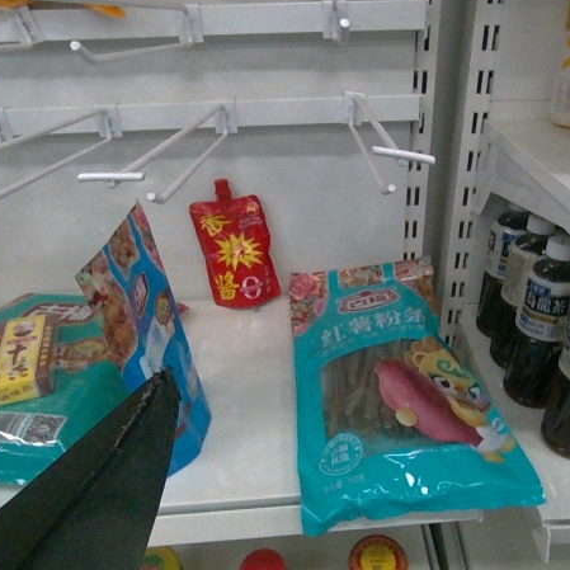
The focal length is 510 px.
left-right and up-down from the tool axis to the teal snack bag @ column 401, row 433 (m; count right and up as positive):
[0.050, -0.280]
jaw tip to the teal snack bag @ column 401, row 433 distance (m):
0.377
